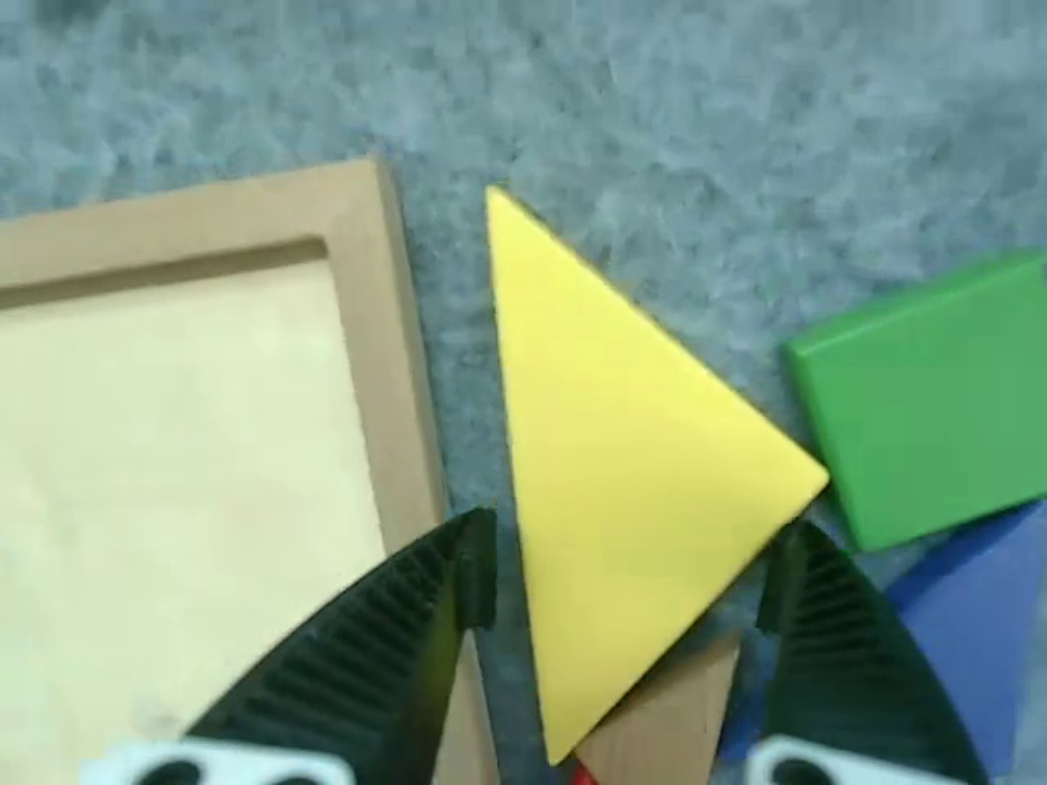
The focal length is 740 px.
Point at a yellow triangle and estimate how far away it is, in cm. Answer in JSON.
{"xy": [630, 475], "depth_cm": 11.4}
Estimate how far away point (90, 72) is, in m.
0.118
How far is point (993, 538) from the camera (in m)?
0.111
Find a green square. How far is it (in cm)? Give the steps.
Pixel: (933, 417)
Endpoints: (911, 291), (981, 515)
Size in the image = √((981 − 911)² + (515 − 291)²) = 235 px
True size ≈ 3.5 cm
Depth = focal length × true size / size in the image = 740 × 3.5 / 235 = 11.0 cm
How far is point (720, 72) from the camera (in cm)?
10.8
